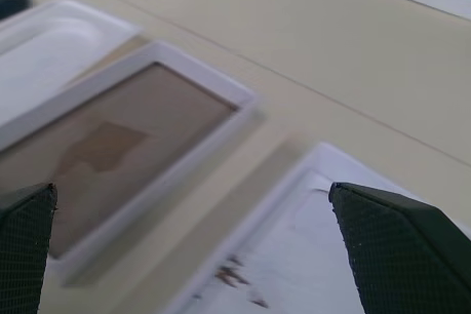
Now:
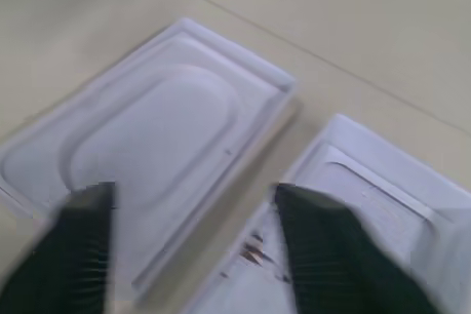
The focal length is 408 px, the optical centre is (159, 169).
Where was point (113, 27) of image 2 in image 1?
[110, 62]
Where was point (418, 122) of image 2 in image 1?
[410, 152]
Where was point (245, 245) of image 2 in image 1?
[220, 267]
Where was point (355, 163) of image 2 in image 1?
hidden
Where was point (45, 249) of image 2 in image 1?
on the gripper
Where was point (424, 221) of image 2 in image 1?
hidden
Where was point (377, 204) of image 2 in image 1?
hidden
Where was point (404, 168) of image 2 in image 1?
hidden
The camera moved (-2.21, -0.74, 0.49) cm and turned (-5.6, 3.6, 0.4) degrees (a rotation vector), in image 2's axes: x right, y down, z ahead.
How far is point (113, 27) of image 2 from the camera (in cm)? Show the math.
In image 1: (110, 62)
Lens distortion: small
Corrected for the turn = (110, 62) rotated by (5.6, -3.6, -0.4) degrees = (81, 17)
Parallax in x = 81 − 113 = -32 px
Pixels from centre = 81 − 159 = -78 px
Depth = (focal length × move right − pixels from centre × move ahead) / parallax = (408 × (-2.21) − (-78) × 0.49) / (-32) = (-901.68 − (-38.22)) / (-32) = -863.46 / (-32) = 27.0 cm
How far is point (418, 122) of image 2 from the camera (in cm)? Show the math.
In image 1: (410, 152)
Lens distortion: small
Corrected for the turn = (410, 152) rotated by (5.6, -3.6, -0.4) degrees = (378, 111)
Parallax in x = 378 − 418 = -40 px
Pixels from centre = 378 − 159 = 219 px
Depth = (focal length × move right − pixels from centre × move ahead) / parallax = (408 × (-2.21) − 219 × 0.49) / (-40) = (-901.68 − 107.31) / (-40) = -1008.99 / (-40) = 25.2 cm
